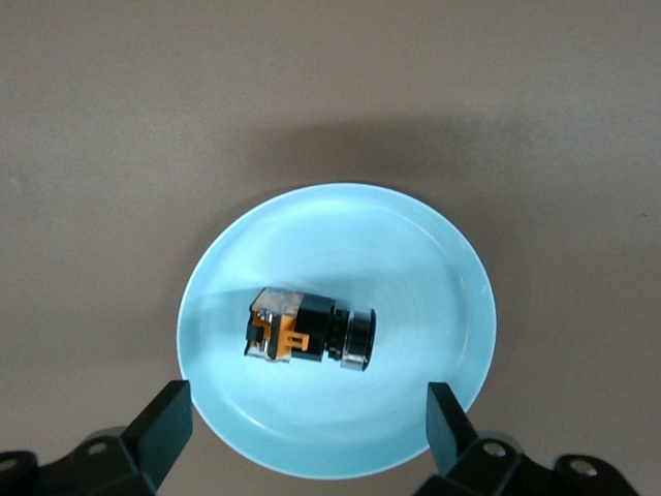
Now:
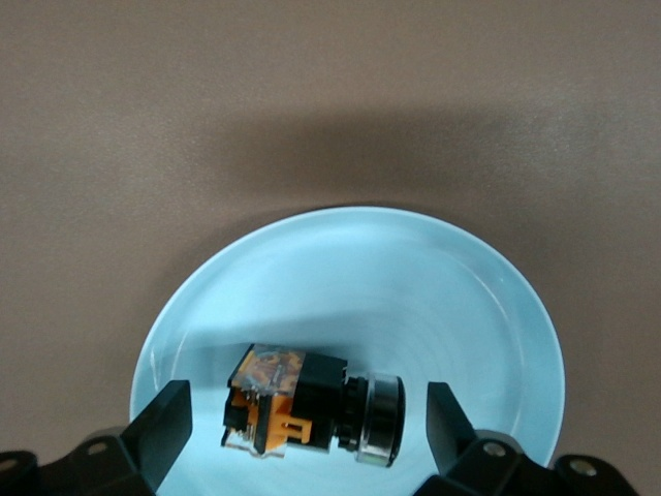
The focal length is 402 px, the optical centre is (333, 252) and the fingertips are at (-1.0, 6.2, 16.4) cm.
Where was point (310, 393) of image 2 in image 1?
[308, 316]
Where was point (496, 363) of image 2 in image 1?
[448, 306]
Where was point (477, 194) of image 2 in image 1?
[431, 175]
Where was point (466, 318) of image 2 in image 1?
[424, 270]
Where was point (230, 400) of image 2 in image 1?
[251, 321]
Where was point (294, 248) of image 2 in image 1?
[295, 215]
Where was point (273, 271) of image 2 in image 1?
[279, 232]
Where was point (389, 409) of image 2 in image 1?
[364, 329]
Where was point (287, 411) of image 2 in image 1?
[291, 328]
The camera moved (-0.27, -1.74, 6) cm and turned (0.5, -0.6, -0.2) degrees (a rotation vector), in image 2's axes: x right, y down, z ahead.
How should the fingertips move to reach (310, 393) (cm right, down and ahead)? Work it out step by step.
In image 1: (308, 316)
Lens distortion: small
Without the rotation = (308, 316) rotated by (-0.5, 0.6, 0.2) degrees = (312, 319)
Disparity in y = 319 - 393 = -74 px
Pixels from centre = 319 - 252 = 67 px
Depth = (focal length * move down - pixels from centre * move ahead) / disparity = (402 * (-1.74) - 67 * 6) / (-74) = (-699.48 - 402) / (-74) = -1101.48 / (-74) = 14.9 cm
Right of the camera = (x - centre x) * depth / focal length = (310 - 333) * 14.9 / 402 = -0.9 cm
Down from the camera = (y - centre y) * depth / focal length = (393 - 252) * 14.9 / 402 = 5.2 cm
From the fingertips = (right, down, depth) - fingertips = (-0.9, 5.2, 14.9) - (-1.0, 6.2, 16.4) = (0.1, -1.0, -1.5) cm
If I closed now, would that point be between the fingertips? maybe
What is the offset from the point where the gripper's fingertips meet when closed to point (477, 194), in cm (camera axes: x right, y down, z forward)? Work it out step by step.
In image 1: (431, 175)
Lens distortion: small
Without the rotation = (431, 175) rotated by (-0.5, 0.6, 0.2) degrees = (436, 179)
Disparity in x = 436 - 477 = -41 px
Pixels from centre = 436 - 333 = 103 px
Depth = (focal length * move right - pixels from centre * move ahead) / disparity = (402 * (-0.27) - 103 * 6) / (-41) = (-108.54 - 618) / (-41) = -726.54 / (-41) = 17.7 cm
Right of the camera = (x - centre x) * depth / focal length = (477 - 333) * 17.7 / 402 = 6.3 cm
Down from the camera = (y - centre y) * depth / focal length = (194 - 252) * 17.7 / 402 = -2.6 cm
From the fingertips = (right, down, depth) - fingertips = (6.3, -2.6, 17.7) - (-1.0, 6.2, 16.4) = (7.3, -8.8, 1.3) cm
If I closed now, would that point be between the fingertips? no
